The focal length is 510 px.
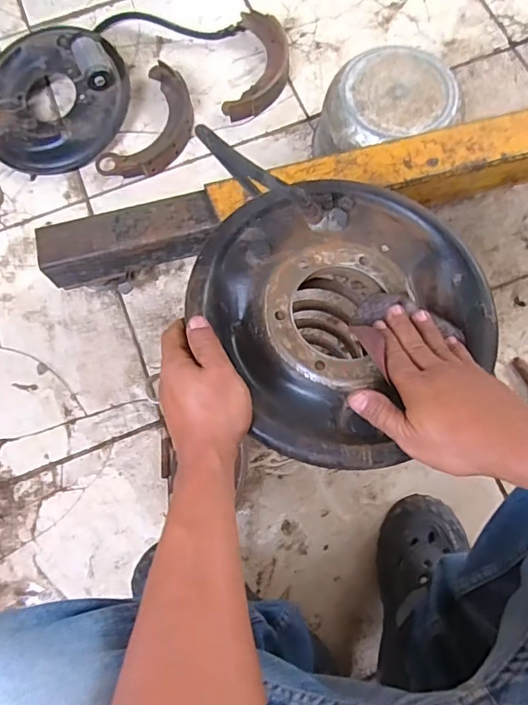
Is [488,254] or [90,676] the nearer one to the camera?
[90,676]

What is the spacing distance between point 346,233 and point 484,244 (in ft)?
1.386

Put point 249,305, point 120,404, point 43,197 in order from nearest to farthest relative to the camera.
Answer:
point 249,305, point 120,404, point 43,197

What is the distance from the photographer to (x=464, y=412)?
349 millimetres

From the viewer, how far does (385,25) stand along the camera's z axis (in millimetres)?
925

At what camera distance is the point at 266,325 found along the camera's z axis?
1.466 feet

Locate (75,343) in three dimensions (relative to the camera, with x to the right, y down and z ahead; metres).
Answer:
(-0.290, -0.014, 0.780)

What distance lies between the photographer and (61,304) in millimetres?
799

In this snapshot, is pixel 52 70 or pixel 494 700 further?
pixel 52 70

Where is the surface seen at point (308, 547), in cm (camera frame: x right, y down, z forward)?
(6.0, 26.2, 68.4)

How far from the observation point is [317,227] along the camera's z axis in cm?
48.1

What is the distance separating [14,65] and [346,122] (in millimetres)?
581

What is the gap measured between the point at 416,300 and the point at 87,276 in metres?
0.437

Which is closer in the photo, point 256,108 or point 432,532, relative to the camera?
point 432,532

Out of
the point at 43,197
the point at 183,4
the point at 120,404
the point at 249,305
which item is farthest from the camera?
the point at 183,4

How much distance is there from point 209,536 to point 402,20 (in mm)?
985

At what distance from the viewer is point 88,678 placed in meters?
0.284

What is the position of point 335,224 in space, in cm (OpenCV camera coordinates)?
(6.7, -12.1, 47.8)

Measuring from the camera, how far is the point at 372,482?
0.703m

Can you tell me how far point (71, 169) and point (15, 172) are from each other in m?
0.100

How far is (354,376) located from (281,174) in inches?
13.40

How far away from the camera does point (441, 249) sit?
0.478 metres

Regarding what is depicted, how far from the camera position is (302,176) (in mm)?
657
